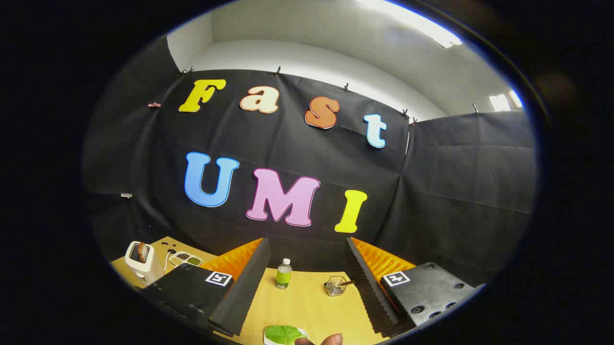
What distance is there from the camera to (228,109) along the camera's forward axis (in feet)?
2.61

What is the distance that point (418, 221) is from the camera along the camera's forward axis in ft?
2.56

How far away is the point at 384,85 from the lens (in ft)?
3.90

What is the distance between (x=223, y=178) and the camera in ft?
2.48

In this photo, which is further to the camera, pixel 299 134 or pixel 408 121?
pixel 408 121

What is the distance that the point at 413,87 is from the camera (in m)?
1.38

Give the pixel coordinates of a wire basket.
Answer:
(336, 285)

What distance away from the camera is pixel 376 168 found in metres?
0.96

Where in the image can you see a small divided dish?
(186,259)

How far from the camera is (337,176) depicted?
898mm

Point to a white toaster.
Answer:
[140,261]

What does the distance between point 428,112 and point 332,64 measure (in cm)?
124.3

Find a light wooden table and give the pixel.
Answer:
[307,306]

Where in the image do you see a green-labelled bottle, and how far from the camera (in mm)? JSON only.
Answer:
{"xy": [283, 274], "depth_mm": 525}

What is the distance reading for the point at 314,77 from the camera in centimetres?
98.1

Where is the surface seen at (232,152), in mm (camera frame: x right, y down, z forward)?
(-433, -165, 782)

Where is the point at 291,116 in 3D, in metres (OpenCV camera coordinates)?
(-0.114, -0.428, 0.874)

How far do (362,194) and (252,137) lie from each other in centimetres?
75.7

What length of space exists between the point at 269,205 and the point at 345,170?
48.7 cm

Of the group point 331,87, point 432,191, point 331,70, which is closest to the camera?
point 432,191

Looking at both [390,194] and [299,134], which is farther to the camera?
[390,194]

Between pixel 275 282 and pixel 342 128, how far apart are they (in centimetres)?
106.8

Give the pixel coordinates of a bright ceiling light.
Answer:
[412,24]
